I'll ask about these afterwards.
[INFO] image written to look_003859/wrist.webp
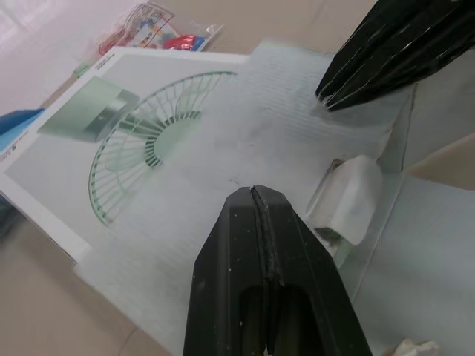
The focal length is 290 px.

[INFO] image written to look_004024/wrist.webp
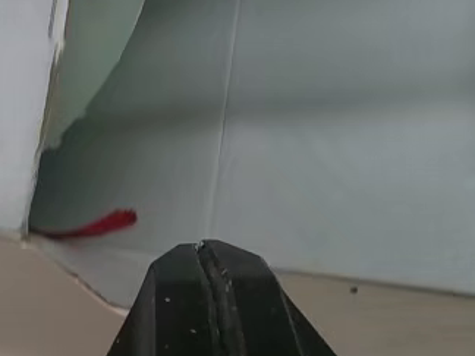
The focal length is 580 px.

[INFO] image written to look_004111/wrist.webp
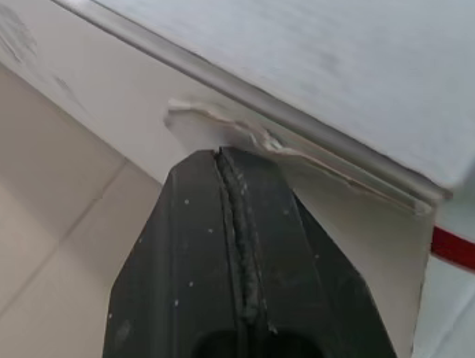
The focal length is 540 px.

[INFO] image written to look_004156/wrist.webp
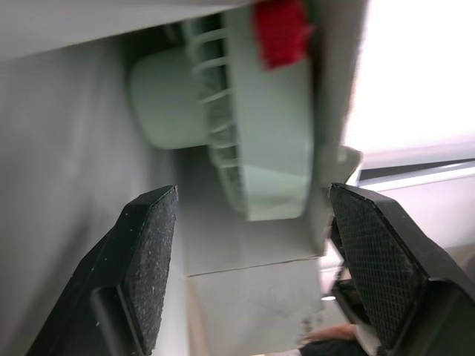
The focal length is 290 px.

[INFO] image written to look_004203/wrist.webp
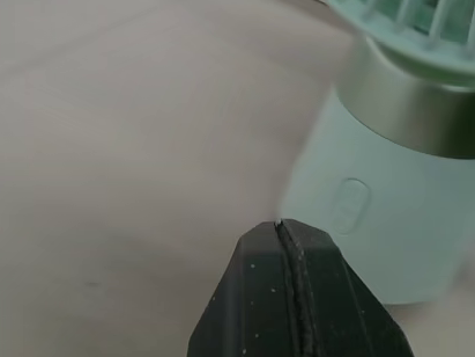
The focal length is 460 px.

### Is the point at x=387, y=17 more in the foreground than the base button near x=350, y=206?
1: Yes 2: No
1

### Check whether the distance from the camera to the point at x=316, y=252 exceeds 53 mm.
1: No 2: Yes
2

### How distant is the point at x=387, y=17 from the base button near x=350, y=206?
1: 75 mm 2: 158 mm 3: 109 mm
1

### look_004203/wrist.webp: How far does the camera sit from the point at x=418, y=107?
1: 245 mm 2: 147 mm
2

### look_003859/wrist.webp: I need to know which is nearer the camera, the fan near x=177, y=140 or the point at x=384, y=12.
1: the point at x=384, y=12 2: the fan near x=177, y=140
1

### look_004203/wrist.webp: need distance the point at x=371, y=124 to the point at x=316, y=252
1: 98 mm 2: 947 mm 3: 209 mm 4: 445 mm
1

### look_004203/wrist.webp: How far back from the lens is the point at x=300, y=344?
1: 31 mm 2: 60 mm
2

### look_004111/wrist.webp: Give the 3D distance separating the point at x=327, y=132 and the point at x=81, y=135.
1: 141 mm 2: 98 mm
1

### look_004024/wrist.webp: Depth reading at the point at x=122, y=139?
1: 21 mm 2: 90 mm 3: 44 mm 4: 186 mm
4

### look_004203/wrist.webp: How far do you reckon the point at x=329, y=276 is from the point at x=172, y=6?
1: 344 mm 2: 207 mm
1

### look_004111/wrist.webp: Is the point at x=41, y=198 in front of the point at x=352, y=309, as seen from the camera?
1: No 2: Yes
1

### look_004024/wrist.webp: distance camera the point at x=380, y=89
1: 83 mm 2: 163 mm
2

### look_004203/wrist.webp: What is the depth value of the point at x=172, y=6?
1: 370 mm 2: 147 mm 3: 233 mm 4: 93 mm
1

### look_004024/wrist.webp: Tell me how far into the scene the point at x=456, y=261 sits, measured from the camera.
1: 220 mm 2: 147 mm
2

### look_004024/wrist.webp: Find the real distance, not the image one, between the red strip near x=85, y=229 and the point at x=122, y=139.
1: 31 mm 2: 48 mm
1

